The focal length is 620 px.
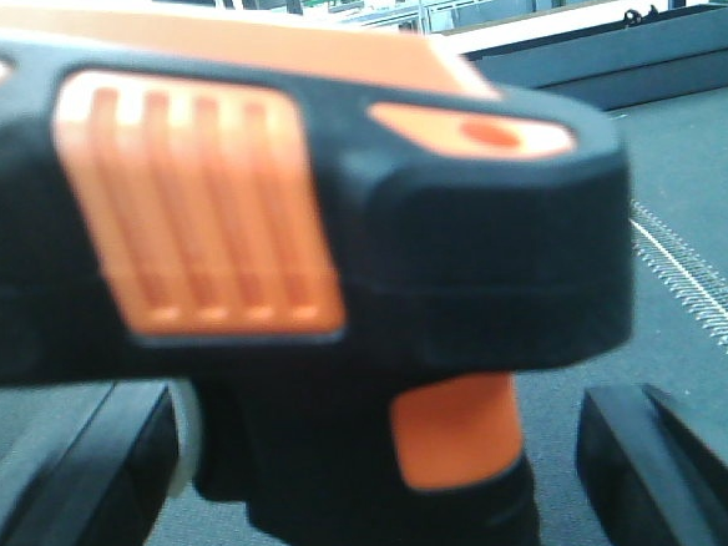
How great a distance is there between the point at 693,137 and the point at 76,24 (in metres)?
0.579

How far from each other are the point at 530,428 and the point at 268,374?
0.213 metres

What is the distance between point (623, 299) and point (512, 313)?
14 millimetres

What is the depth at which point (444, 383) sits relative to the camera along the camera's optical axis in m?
0.081

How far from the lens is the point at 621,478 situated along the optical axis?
104 mm

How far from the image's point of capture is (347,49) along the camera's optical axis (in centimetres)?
6.7

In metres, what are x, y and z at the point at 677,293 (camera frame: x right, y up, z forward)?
(0.162, -0.011, 0.319)

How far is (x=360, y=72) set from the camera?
64 mm

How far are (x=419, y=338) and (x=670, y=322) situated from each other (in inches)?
10.98

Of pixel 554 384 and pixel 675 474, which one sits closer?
pixel 675 474

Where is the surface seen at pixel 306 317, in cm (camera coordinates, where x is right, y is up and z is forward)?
(-0.5, -0.4, 5.8)

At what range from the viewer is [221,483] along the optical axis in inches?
3.60

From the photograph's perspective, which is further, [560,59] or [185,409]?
[560,59]

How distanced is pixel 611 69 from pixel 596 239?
68.2cm

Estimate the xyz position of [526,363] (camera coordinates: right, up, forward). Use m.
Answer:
(0.017, -0.010, 0.065)

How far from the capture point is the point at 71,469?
0.083 metres

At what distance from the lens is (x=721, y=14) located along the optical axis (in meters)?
0.668

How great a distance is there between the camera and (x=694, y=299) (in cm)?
31.1

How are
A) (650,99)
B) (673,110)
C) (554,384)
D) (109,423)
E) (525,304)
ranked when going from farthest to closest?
(650,99) > (673,110) > (554,384) > (109,423) > (525,304)

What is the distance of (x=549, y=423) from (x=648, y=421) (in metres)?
0.162

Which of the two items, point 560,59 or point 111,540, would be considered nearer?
point 111,540

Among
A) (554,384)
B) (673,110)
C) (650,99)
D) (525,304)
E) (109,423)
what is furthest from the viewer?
(650,99)

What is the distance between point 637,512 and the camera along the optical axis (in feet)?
0.326
